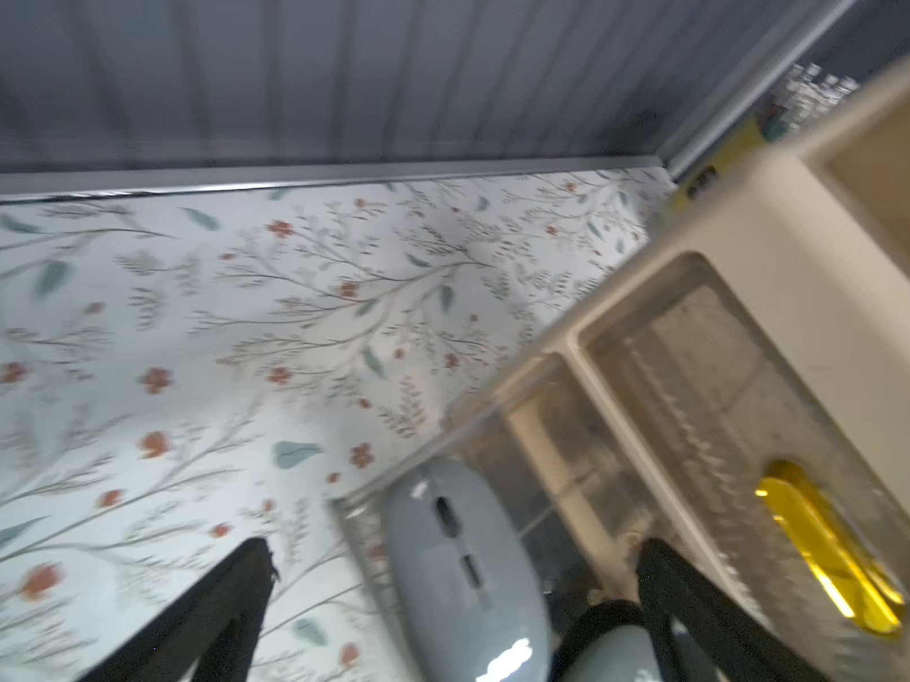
In the photo, the beige organizer at [791, 332] is found to the right of the gripper.
As shown by the wrist cam, the gripper reaches the beige organizer at [791, 332] in aim by moving up.
The along-axis distance from the fingertips to the beige organizer at [791, 332] works out to 1.3 inches.
